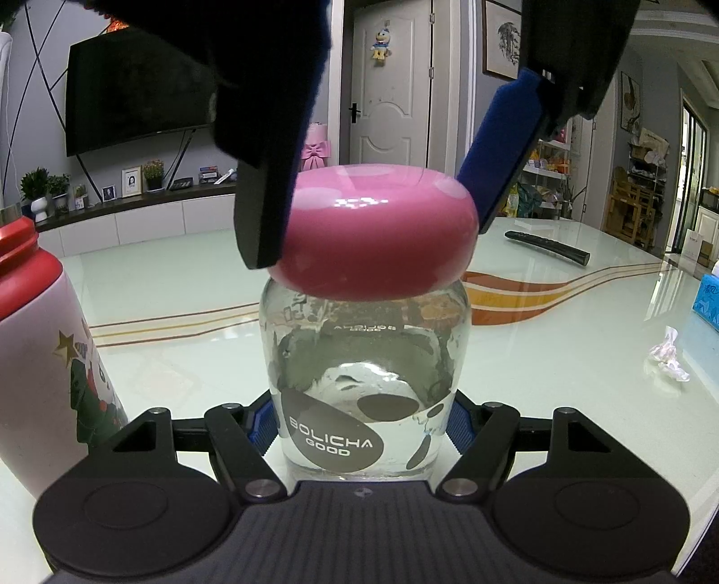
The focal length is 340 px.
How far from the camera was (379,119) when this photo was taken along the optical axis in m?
2.244

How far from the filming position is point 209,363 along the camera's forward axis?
237mm

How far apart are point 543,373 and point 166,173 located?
1.976 metres

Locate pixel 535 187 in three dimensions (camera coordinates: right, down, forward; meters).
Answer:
(1.234, -0.913, 2.034)

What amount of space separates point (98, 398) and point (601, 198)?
364.0cm

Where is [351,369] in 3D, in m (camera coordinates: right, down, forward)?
(-0.003, 0.015, 0.089)

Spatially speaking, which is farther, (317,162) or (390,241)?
(317,162)

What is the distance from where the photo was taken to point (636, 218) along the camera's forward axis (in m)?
2.311

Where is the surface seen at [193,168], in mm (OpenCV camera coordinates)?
(-944, -819, 1565)

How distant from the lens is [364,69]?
6.990ft

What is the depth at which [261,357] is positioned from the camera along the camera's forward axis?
0.247 meters

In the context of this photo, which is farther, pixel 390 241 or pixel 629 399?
pixel 629 399

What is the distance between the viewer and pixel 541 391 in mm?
215

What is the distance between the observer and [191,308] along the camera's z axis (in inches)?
12.30

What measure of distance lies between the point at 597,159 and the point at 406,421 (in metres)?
3.637

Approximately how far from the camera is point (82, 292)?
34.1cm

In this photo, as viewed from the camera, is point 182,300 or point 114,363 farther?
point 182,300

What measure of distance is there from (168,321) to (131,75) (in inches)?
70.99

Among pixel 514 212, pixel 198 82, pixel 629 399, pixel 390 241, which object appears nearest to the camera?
pixel 390 241

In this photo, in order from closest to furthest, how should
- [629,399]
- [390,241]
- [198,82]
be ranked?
[390,241], [629,399], [198,82]

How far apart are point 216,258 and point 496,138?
1.376ft

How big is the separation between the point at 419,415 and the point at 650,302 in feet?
1.594

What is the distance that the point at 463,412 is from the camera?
12.2 centimetres
